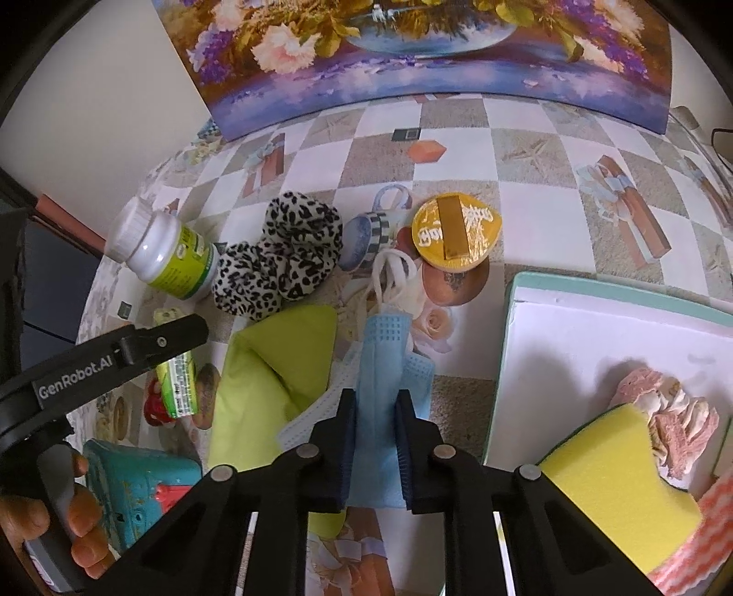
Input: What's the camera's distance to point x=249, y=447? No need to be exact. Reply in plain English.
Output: Estimated at 158 millimeters.
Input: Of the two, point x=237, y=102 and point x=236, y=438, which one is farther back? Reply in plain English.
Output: Looks like point x=237, y=102.
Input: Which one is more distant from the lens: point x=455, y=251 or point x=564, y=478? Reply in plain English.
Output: Farther: point x=455, y=251
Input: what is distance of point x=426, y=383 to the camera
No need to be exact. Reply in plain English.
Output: Point x=426, y=383 sits about 131 millimeters away.
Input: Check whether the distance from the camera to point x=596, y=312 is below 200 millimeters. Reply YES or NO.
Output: YES
